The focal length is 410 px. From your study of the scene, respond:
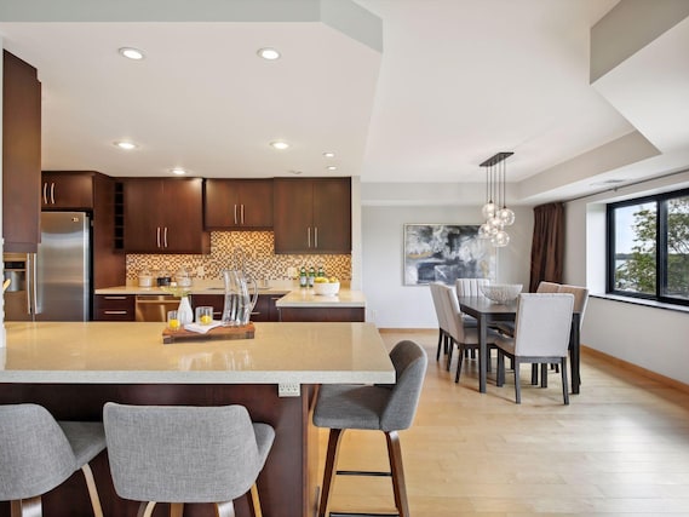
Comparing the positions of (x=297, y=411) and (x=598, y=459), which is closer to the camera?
(x=297, y=411)

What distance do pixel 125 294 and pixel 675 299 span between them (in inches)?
230

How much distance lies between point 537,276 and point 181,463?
6.29 metres

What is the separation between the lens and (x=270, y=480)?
1.67m

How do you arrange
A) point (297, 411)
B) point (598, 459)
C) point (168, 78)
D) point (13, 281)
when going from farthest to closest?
point (13, 281)
point (598, 459)
point (168, 78)
point (297, 411)

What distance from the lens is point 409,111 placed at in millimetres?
3176

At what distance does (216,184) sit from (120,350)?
11.4ft

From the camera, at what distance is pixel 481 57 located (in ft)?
7.49

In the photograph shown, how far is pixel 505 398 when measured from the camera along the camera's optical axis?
3718 mm

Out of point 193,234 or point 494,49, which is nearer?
point 494,49

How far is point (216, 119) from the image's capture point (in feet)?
8.82

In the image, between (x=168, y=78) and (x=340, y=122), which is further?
(x=340, y=122)

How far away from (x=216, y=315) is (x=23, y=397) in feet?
9.39

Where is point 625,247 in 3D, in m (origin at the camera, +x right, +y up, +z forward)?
(3.47, 0.14, 5.12)

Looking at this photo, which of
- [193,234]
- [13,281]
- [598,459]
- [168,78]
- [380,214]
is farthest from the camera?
[380,214]

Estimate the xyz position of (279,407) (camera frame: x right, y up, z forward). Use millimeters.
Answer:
(-263, -597, 1650)

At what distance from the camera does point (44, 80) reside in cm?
206

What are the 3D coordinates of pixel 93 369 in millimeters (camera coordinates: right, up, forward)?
(-875, -388, 1431)

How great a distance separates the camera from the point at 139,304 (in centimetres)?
450

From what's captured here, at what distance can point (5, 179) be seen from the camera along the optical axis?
174 cm

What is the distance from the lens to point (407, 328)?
678 cm

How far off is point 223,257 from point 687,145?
15.3 feet

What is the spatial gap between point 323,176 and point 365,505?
347cm
